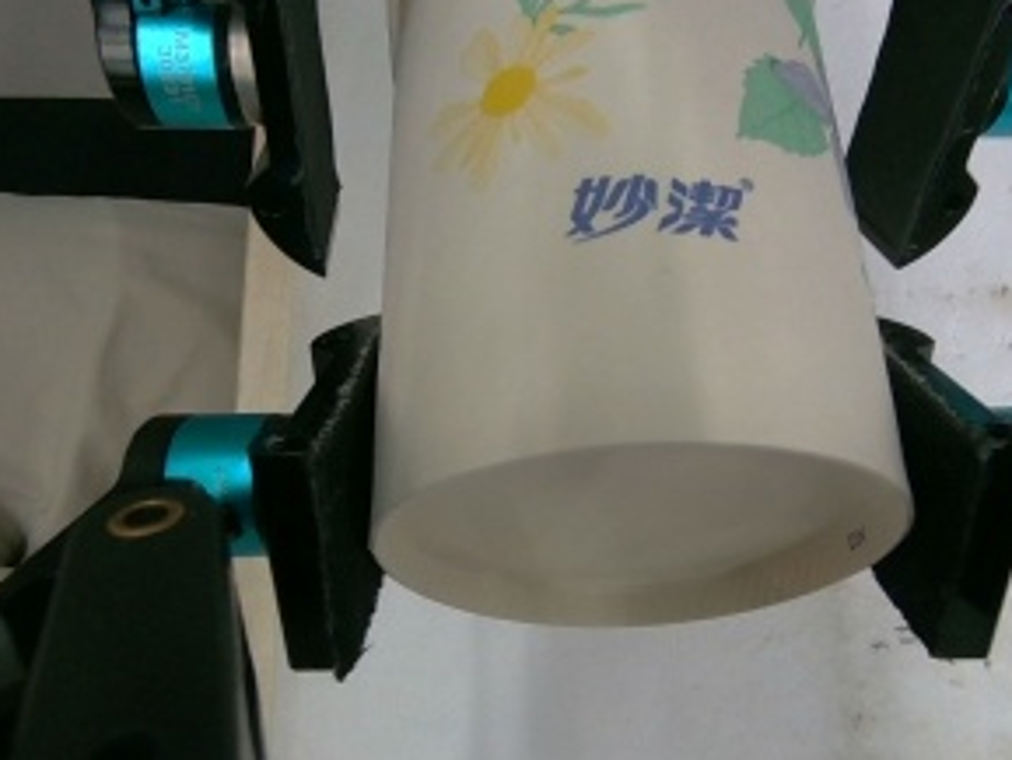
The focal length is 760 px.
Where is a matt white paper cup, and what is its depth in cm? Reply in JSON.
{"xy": [642, 467], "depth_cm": 6.8}
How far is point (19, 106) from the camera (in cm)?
44.1
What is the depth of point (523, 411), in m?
0.067
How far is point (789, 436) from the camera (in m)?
0.066
